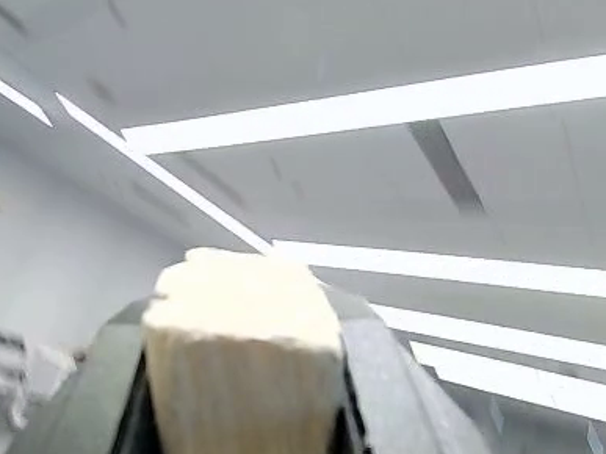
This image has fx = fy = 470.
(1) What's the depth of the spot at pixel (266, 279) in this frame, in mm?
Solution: Around 74 millimetres
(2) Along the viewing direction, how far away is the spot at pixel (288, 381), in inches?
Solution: Around 2.4 inches
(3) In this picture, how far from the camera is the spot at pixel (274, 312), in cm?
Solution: Around 6.4 centimetres
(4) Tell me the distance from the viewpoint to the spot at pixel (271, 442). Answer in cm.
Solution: Around 6.0 centimetres
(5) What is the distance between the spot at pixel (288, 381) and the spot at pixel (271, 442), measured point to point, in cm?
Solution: Around 0.9 centimetres
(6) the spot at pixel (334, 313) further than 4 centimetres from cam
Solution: Yes
